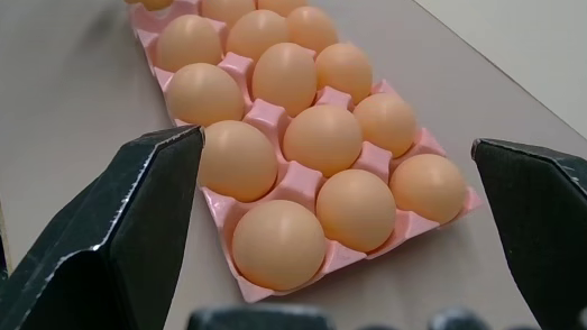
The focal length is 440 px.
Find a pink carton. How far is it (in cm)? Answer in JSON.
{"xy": [297, 183], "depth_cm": 21.9}
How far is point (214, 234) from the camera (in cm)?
22.8
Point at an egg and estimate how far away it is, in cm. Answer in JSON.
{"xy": [277, 239], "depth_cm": 18.7}
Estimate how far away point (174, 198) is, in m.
0.081
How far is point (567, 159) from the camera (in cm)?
7.5
